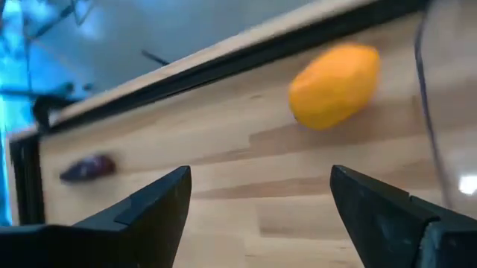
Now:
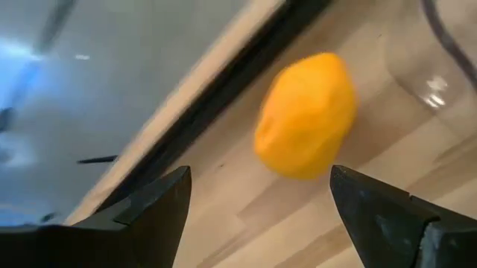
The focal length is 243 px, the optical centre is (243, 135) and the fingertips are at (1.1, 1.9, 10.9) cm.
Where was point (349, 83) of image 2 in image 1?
[374, 75]
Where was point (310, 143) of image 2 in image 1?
[328, 99]
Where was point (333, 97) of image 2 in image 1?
[358, 76]
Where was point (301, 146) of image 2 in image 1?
[322, 98]
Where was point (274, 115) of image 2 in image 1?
[313, 71]
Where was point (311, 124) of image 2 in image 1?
[334, 86]
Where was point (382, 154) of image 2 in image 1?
[377, 143]
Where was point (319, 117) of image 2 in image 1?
[341, 84]
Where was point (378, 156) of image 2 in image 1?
[373, 143]
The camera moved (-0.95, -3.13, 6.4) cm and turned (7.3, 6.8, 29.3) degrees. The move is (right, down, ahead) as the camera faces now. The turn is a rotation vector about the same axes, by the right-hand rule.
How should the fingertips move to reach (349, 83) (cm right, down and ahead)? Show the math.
Same point in image 1: (374, 75)
Lens distortion: small
With the camera's turn undone = (374, 75) rotated by (-7.3, -6.8, -29.3) degrees = (302, 63)
Shift in x = 302 - 349 = -47 px
Pixels from centre = 302 - 243 = 59 px
Depth = (focal length · move right - pixels from centre · move ahead) / shift = (243 · (-0.95) - 59 · 6.4) / (-47) = (-230.85 - 377.6) / (-47) = -608.45 / (-47) = 12.9 cm
Right of the camera = (x - centre x) · depth / focal length = (349 - 243) · 12.9 / 243 = 5.6 cm
Down from the camera = (y - centre y) · depth / focal length = (83 - 135) · 12.9 / 243 = -2.8 cm
Offset = (right, down, depth) - fingertips = (5.6, -2.8, 12.9) - (1.1, 1.9, 10.9) = (4.5, -4.7, 2.0) cm
If I closed now, would that point be between the fingertips? no
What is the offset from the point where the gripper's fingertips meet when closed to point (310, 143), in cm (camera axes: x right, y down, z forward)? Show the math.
Same point in image 1: (328, 99)
Lens distortion: small
With the camera's turn undone = (328, 99) rotated by (-7.3, -6.8, -29.3) degrees = (277, 101)
Shift in y = 101 - 143 = -42 px
Pixels from centre = 101 - 135 = -34 px
Depth = (focal length · move down - pixels from centre · move ahead) / shift = (243 · (-3.13) - (-34) · 6.4) / (-42) = (-760.59 - (-217.6)) / (-42) = -542.99 / (-42) = 12.9 cm
Right of the camera = (x - centre x) · depth / focal length = (310 - 243) · 12.9 / 243 = 3.6 cm
Down from the camera = (y - centre y) · depth / focal length = (143 - 135) · 12.9 / 243 = 0.4 cm
Offset = (right, down, depth) - fingertips = (3.6, 0.4, 12.9) - (1.1, 1.9, 10.9) = (2.5, -1.5, 2.0) cm
If I closed now, would that point be between the fingertips? no
